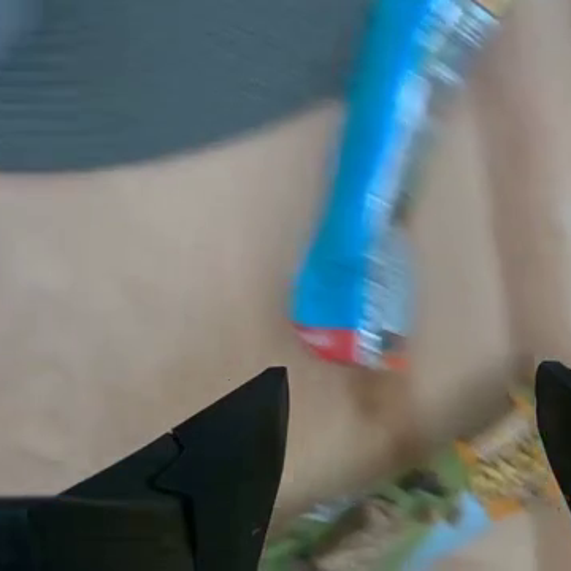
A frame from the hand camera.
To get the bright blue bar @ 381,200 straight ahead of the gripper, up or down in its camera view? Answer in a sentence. The answer is up.
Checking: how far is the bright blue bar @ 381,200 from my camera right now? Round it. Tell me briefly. 15 cm or so.
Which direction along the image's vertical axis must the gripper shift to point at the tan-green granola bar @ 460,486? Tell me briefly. Down, as the camera sees it.
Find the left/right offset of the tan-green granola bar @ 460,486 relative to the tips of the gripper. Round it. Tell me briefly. Approximately 2 cm right.
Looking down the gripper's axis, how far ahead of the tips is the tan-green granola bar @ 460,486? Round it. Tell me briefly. Close to 3 cm.
